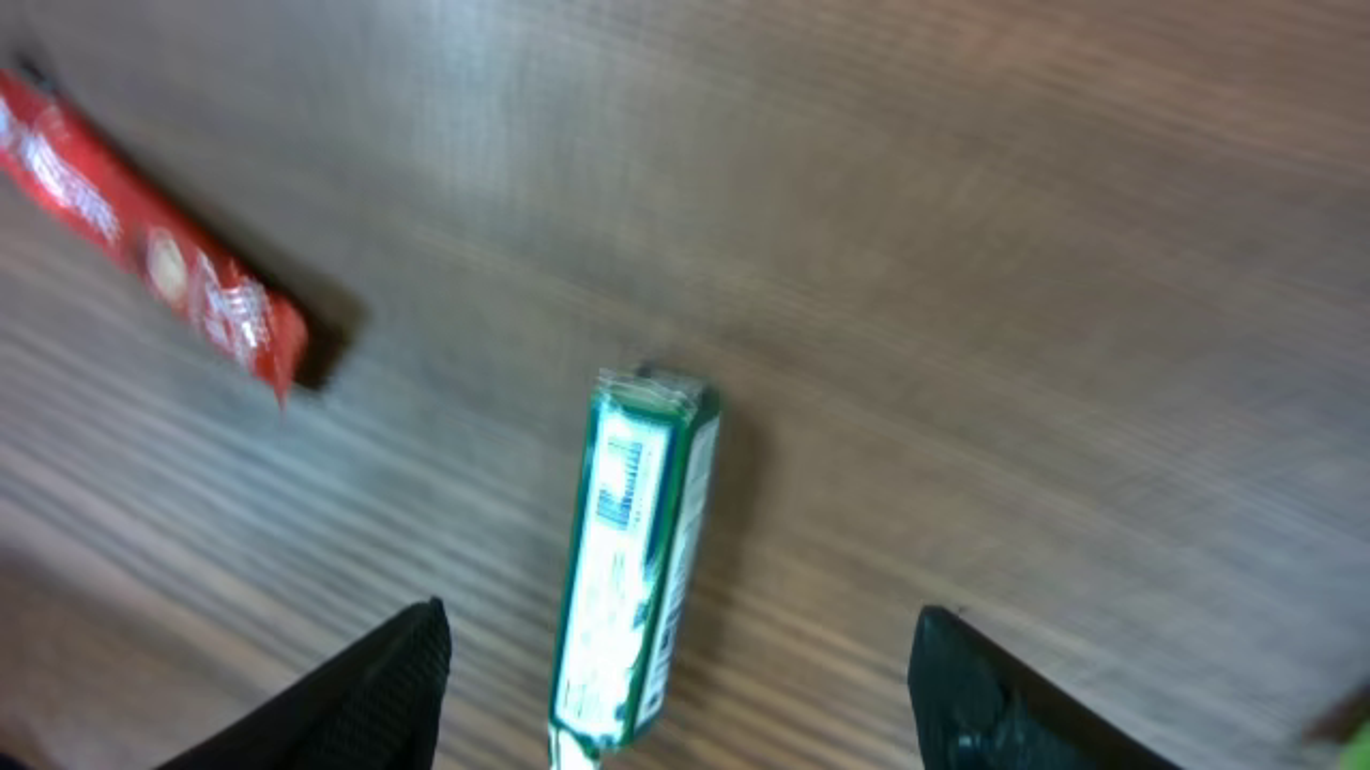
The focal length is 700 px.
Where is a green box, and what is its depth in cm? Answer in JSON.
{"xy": [653, 407], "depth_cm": 15.5}
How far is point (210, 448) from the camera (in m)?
0.232
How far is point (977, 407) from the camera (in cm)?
17.1
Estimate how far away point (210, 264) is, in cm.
20.7
